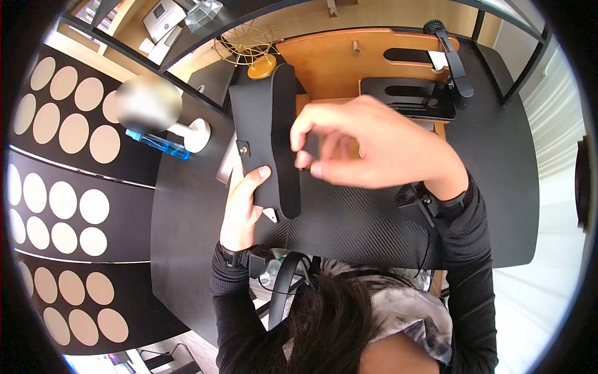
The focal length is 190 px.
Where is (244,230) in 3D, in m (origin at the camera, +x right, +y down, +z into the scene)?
(-0.083, 0.067, 0.263)

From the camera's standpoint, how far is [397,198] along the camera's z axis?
0.187 metres

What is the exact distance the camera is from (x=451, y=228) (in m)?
0.142

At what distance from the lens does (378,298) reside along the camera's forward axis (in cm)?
19.7

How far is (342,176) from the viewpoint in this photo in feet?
0.455

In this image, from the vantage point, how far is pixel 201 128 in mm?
477

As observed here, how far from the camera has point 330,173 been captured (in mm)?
143

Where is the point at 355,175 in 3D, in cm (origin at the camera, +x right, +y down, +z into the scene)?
(3.8, -0.7, 13.3)

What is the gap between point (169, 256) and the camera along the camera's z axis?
0.484 m

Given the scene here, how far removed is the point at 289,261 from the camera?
1.670 ft

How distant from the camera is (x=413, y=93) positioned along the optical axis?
0.982 ft

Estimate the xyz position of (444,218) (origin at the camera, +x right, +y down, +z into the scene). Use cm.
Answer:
(15.2, 3.6, 15.9)
